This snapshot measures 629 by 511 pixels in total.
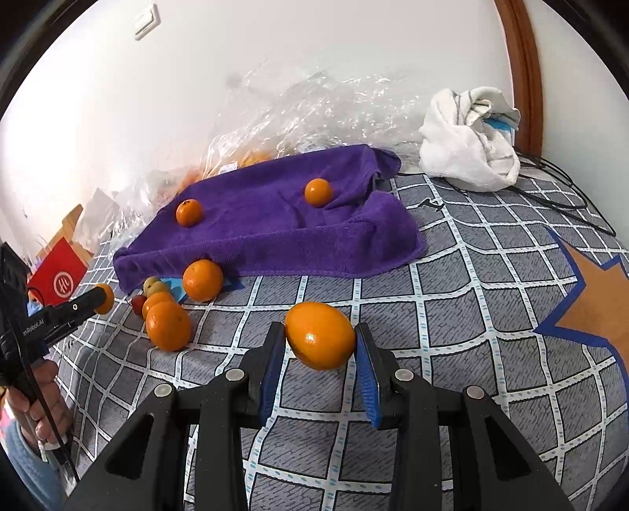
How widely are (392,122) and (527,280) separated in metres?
0.343

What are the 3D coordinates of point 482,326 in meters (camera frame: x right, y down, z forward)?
(0.096, 0.035, 0.116)

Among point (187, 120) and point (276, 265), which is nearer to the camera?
point (276, 265)

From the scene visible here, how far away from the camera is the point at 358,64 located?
1.118 ft

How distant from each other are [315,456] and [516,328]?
135 millimetres

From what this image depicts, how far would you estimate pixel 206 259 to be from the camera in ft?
0.681

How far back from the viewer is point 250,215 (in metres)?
0.290

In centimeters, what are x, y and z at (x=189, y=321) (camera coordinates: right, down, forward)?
(-10.6, 4.4, 17.4)

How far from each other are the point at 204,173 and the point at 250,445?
1.648 feet

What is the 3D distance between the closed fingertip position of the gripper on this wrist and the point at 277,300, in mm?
65

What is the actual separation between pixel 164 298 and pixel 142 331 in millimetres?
54

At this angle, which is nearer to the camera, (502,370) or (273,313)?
(502,370)

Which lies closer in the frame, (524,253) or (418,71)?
(524,253)

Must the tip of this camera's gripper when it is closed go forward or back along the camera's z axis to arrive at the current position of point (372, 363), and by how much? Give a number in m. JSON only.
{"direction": "back", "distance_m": 0.043}

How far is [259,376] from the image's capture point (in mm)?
79

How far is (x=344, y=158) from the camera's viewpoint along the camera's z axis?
1.013 ft

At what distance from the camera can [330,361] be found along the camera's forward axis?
3.92 inches

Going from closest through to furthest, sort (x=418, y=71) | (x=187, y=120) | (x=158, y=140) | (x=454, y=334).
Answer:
(x=454, y=334), (x=418, y=71), (x=187, y=120), (x=158, y=140)

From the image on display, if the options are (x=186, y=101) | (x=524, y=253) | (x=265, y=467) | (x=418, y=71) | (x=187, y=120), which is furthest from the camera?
(x=187, y=120)

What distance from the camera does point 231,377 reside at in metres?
0.076

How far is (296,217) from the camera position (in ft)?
0.814

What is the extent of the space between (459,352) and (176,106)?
67.3cm

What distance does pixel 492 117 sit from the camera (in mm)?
257

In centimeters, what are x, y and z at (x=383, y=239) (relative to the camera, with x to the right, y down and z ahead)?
(4.5, -2.0, 16.8)

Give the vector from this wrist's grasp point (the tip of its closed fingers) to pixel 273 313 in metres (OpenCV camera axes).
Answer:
(-0.035, -0.003, 0.046)

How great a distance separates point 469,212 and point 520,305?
0.388 feet

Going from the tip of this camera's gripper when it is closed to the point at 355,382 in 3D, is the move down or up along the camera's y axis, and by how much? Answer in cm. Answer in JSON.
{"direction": "down", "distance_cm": 2.6}
